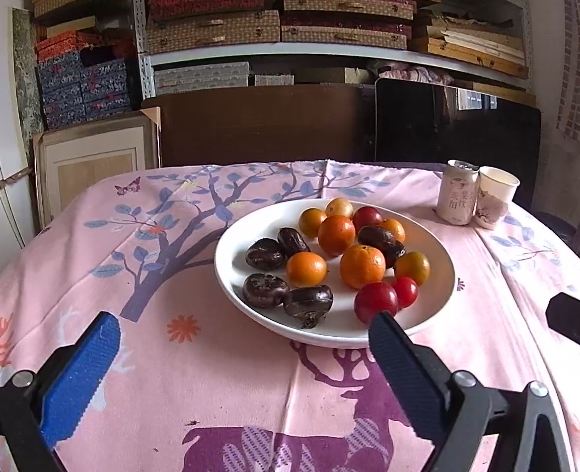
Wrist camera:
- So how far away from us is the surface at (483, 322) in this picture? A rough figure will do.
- In this image, the depth of the surface at (483, 322) is roughly 26 centimeters.
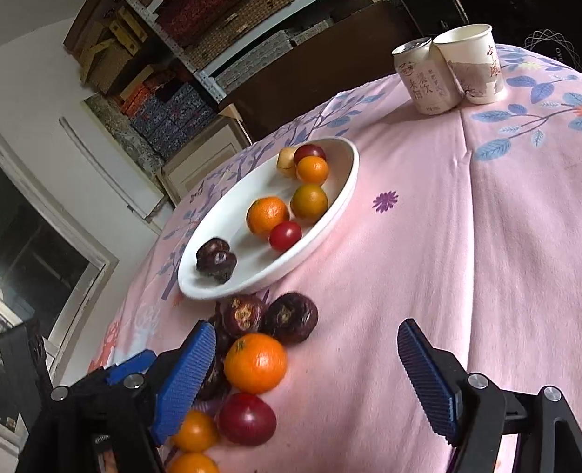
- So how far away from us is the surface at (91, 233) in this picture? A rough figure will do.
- In this image, the depth of the surface at (91, 233) is roughly 120 centimeters.
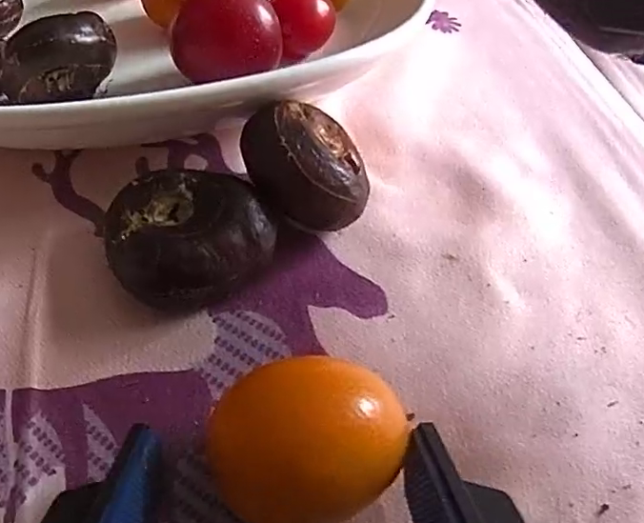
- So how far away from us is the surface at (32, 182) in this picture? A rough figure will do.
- In this image, the depth of the surface at (32, 182) is roughly 18 centimeters.
